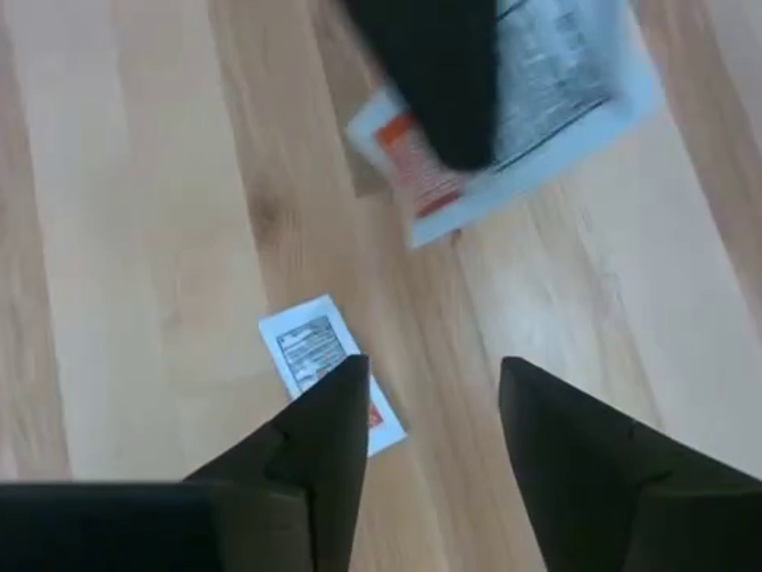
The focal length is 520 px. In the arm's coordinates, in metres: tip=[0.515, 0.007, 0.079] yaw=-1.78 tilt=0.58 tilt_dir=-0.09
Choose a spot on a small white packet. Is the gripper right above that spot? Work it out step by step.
Small white packet: at (307, 334)
Going straight down, the gripper lands at: (435, 386)
Gap right in the image ≈ -0.048 m
Gap up in the image ≈ 0.020 m
Image right, in the arm's axes = (cos(yaw), sin(yaw)) = (cos(-1.78), sin(-1.78)) = (-0.208, -0.978)
Image up, in the arm's axes = (-sin(yaw), cos(yaw)) = (0.978, -0.208)
Move = gap right * image right + gap up * image up = -0.048 * (-0.208, -0.978) + 0.020 * (0.978, -0.208) = (0.030, 0.043) m
New position = tip + move = (0.515, 0.007) + (0.030, 0.043) = (0.545, 0.050) m
Length of the move = sqrt(0.030^2 + 0.043^2) = 0.052 m
Lined up (within 0.02 m)? 0.052 >= 0.02, so no
